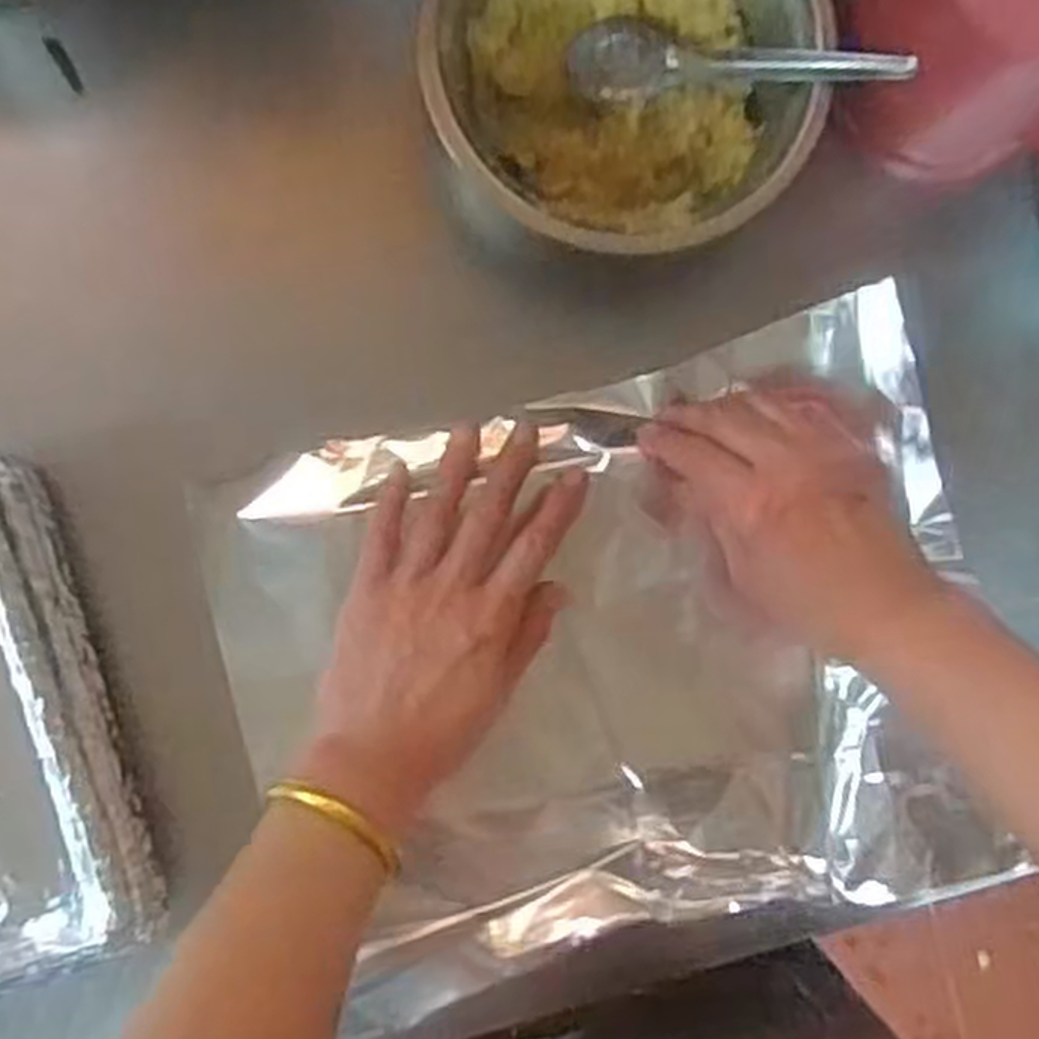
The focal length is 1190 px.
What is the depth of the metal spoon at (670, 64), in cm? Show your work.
Edges: (567, 60), (917, 60)
Real size across the line of sight ≈ 17.0 cm
Apparent size = 917 - 567 = 350 px
Depth = focal length × real size / apparent size = 1190 × 17.0 / 350 = 57.8 cm
